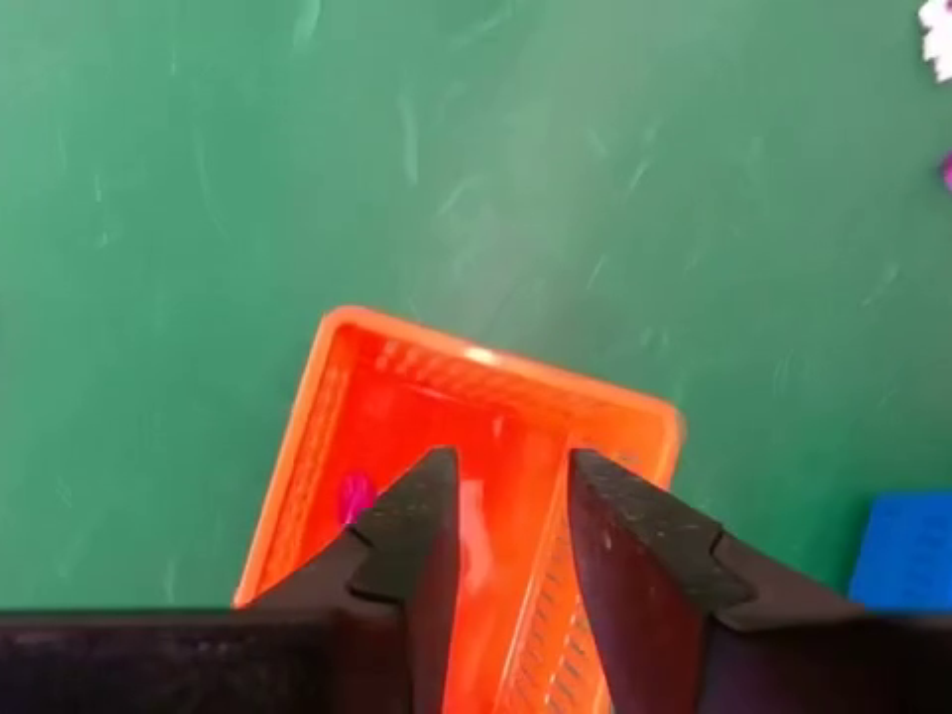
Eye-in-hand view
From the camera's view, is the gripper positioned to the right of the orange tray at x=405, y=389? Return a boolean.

True

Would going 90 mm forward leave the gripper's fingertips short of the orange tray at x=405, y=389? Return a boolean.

True

